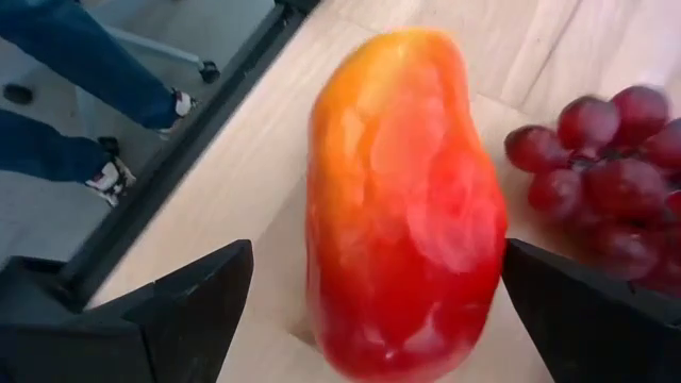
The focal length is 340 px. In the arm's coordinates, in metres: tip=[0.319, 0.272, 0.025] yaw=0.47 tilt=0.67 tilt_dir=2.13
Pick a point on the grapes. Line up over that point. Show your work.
Grapes: at (605, 182)
Spot straight below the gripper: (375, 251)
Error right in the image ~ 0.072 m
Error up in the image ~ 0.020 m
Image right, in the arm's axes = (cos(yaw), sin(yaw)) = (cos(0.47), sin(0.47)) = (0.892, 0.453)
Image up, in the arm's axes = (-sin(yaw), cos(yaw)) = (-0.453, 0.892)
Move = error right * image right + error up * image up = 0.072 * (0.892, 0.453) + 0.020 * (-0.453, 0.892) = (0.055, 0.050) m
Goal = tip + move = (0.319, 0.272) + (0.055, 0.050) = (0.374, 0.322) m
Length of the move = sqrt(0.055**2 + 0.050**2) = 0.074 m
Lined up to begin with (within 0.02 m)? 0.074 >= 0.02, so no
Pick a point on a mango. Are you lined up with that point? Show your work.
Mango: at (404, 207)
Spot straight below the gripper: (375, 251)
Error right in the image ~ 0.007 m
Error up in the image ~ 0.007 m
Image right, in the arm's axes = (cos(yaw), sin(yaw)) = (cos(0.47), sin(0.47)) = (0.892, 0.453)
Image up, in the arm's axes = (-sin(yaw), cos(yaw)) = (-0.453, 0.892)
Move = error right * image right + error up * image up = 0.007 * (0.892, 0.453) + 0.007 * (-0.453, 0.892) = (0.003, 0.009) m
Goal = tip + move = (0.319, 0.272) + (0.003, 0.009) = (0.322, 0.281) m
Length of the move = sqrt(0.003**2 + 0.009**2) = 0.009 m
Lined up (within 0.02 m)? 0.009 < 0.02, so yes
